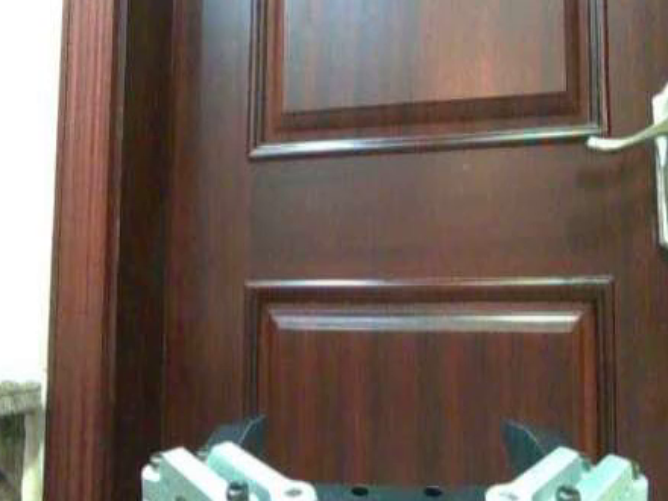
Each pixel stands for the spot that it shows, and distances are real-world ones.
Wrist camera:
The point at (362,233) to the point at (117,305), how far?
0.303 m
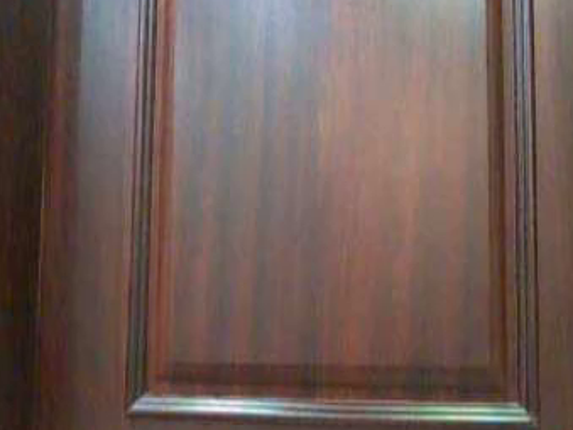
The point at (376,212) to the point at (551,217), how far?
0.184 m
